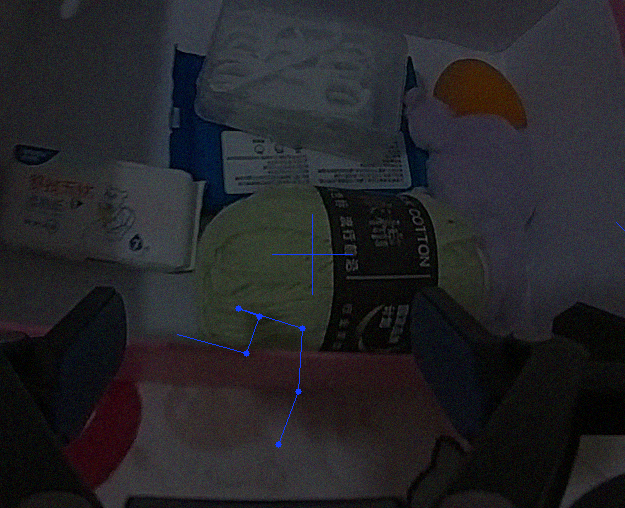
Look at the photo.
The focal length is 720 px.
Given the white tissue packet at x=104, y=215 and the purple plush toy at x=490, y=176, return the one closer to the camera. white tissue packet
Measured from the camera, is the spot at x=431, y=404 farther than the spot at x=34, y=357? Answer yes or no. yes
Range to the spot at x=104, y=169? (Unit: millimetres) 288
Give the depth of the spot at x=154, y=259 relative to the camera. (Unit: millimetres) 290
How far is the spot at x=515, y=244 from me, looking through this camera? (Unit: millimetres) 340
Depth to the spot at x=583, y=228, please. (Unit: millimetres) 342
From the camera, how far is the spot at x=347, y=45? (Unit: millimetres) 321
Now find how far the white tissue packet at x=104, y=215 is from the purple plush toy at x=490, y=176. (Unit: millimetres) 176
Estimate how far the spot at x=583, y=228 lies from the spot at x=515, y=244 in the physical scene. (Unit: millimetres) 37
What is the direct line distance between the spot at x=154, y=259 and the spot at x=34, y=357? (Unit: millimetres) 187
